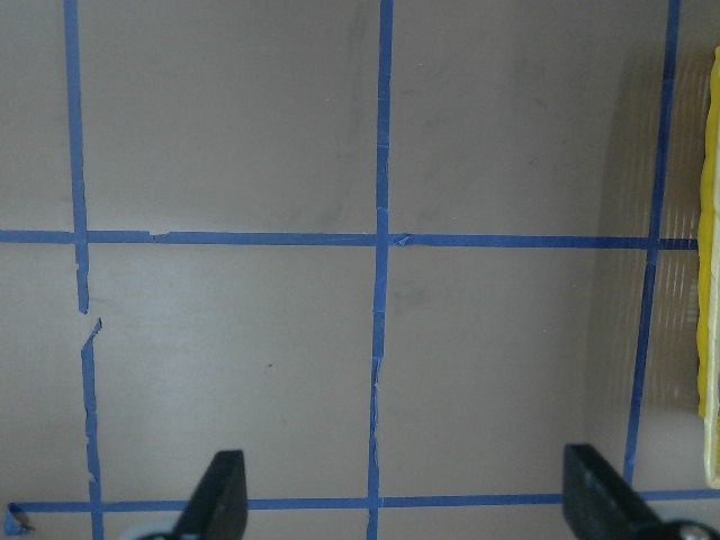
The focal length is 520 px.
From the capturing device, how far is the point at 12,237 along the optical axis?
0.413 metres

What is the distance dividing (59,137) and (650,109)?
47.4 cm

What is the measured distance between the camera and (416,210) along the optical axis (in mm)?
431

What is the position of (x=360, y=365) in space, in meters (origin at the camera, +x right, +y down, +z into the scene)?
(-0.001, 0.080, 0.449)

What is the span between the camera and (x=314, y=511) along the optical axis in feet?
1.538

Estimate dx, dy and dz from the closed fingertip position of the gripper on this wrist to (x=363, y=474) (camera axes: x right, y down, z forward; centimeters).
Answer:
(-1.0, 12.3, 30.6)

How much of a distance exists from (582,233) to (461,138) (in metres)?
0.131

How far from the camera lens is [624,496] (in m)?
0.116

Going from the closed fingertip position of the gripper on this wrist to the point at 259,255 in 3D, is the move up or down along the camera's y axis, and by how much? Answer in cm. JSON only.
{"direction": "up", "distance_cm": 7.1}

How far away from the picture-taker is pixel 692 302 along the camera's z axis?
1.504 feet

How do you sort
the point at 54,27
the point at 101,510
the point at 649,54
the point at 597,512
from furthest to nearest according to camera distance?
1. the point at 101,510
2. the point at 649,54
3. the point at 54,27
4. the point at 597,512

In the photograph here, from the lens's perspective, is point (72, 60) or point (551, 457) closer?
point (72, 60)

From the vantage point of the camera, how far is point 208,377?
0.442 meters

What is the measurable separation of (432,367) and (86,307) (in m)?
0.293

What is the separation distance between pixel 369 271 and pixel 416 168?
0.306 feet

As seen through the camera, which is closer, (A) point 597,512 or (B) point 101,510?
(A) point 597,512

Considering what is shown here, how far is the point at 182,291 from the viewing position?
0.429 m

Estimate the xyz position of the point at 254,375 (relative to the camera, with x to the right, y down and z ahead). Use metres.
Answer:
(-0.091, 0.088, 0.445)

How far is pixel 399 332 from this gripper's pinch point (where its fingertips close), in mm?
287

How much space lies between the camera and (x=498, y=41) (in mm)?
413

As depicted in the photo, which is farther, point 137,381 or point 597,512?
point 137,381

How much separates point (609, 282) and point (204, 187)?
0.350 metres

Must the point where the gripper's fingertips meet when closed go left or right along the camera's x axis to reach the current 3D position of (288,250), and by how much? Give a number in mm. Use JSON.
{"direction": "left", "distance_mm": 72}

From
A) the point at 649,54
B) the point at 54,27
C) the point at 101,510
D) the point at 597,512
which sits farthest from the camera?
the point at 101,510

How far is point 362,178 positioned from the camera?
42.4cm

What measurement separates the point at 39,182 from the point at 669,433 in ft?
1.910

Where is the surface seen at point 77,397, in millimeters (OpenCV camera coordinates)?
(-239, 106, 437)
